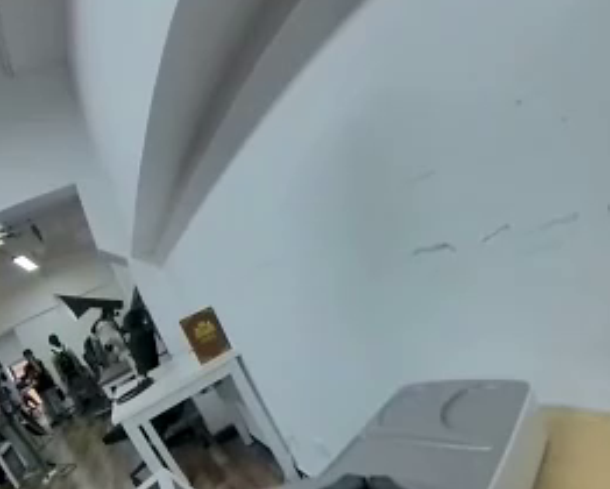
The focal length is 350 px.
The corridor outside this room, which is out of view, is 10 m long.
<question>the depth at the spot at pixel (52,161)? Answer in a sentence.</question>
<answer>Looking through the camera, the spot at pixel (52,161) is about 245.2 cm away.</answer>
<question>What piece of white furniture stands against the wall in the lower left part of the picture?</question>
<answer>A table</answer>
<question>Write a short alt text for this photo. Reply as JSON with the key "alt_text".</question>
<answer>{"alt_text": "Tilted view of an indoor space with a pale wall, furniture and equipment in the background"}</answer>
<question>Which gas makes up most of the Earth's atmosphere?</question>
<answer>Nitrogen</answer>
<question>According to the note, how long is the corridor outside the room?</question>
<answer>10 m</answer>
<question>the spot at pixel (105,483) vs the box seen at (434,434), which is further away
Answer in a sentence.</question>
<answer>Between the spot at pixel (105,483) and the box seen at (434,434), the one lying at greater depth is the spot at pixel (105,483).</answer>
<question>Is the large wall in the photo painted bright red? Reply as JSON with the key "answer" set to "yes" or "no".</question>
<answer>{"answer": "no"}</answer>
<question>I'd like to know the distance between the box seen at (434,434) and the spot at pixel (275,8). Answer in a sentence.</question>
<answer>The distance separating the box seen at (434,434) and the spot at pixel (275,8) is roughly 73.6 cm.</answer>
<question>The spot at pixel (275,8): more than 100 cm from the lens or not? Reply YES or NO.</question>
<answer>NO</answer>
